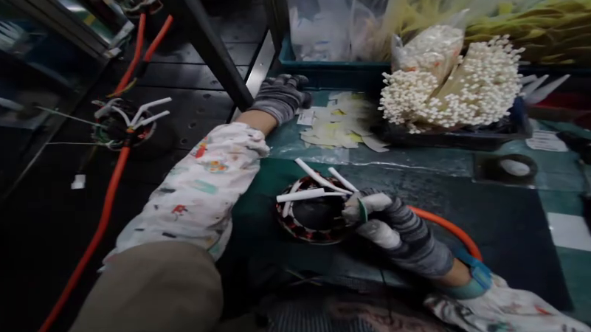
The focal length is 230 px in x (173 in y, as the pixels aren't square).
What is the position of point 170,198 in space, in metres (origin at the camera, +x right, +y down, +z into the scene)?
(-0.139, 0.048, 0.252)

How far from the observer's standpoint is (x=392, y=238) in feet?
0.740

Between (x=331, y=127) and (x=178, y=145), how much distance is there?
0.316 m

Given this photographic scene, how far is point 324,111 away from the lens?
46.5cm

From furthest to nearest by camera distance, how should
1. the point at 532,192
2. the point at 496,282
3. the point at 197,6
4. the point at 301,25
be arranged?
1. the point at 301,25
2. the point at 532,192
3. the point at 496,282
4. the point at 197,6

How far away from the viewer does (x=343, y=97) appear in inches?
18.53

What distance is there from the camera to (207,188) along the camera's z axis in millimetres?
268

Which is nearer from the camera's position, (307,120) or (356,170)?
(356,170)

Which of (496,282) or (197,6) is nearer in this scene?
(197,6)

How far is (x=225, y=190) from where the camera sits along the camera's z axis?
280 millimetres

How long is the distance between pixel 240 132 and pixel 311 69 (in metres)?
0.219

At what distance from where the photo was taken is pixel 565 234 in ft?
1.179

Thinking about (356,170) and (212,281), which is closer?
(212,281)

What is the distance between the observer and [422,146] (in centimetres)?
41.8

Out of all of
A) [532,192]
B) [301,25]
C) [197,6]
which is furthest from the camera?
[301,25]

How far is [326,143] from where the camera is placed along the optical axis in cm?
42.9

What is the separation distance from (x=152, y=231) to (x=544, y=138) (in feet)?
2.019

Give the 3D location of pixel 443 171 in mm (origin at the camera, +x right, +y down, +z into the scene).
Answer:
(247, 11, 401)

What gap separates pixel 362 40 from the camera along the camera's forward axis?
402 mm

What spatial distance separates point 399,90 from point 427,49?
71mm

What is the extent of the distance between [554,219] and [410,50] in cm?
39.0

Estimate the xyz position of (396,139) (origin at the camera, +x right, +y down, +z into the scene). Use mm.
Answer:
(180, -62, 419)

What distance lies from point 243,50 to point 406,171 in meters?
0.535
